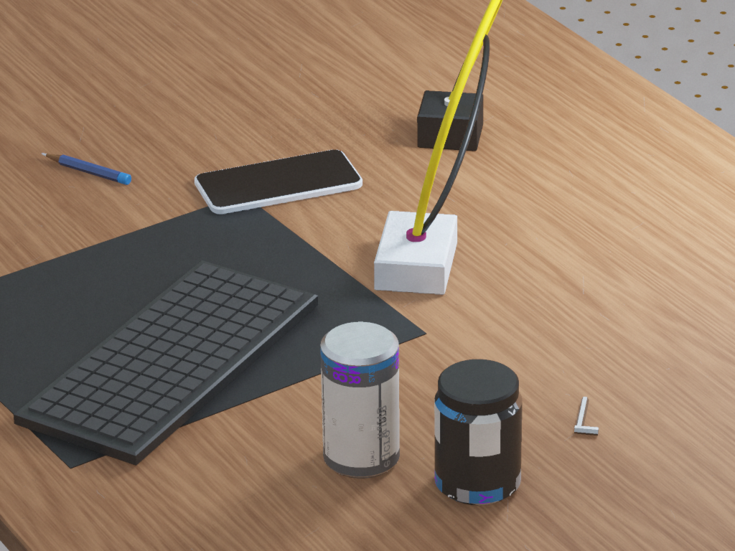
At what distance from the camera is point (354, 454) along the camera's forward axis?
2.56 metres

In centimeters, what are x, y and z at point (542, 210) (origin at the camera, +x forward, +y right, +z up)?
(296.3, 17.3, 6.4)

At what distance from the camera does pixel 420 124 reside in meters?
3.06

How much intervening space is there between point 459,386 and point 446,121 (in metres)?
0.37

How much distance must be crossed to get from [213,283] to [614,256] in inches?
15.29

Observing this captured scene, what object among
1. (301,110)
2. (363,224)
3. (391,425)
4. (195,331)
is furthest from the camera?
(301,110)

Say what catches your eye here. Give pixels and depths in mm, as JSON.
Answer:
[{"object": "jar", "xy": [478, 432], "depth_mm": 2494}, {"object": "can", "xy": [360, 399], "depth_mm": 2529}]

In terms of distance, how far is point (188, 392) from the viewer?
8.731 feet

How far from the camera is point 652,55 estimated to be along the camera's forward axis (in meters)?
5.24

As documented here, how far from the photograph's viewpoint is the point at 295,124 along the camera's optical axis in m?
3.12

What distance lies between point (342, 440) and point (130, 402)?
21.2 centimetres

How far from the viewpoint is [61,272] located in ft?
9.42

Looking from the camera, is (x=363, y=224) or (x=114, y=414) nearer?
(x=114, y=414)

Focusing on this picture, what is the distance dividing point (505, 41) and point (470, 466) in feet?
2.86

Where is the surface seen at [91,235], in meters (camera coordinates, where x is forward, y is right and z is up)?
(2.933, -0.269, 0.039)

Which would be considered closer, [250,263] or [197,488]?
[197,488]

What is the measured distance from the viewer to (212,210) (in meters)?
2.96

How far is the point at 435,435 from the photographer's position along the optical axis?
253.3cm
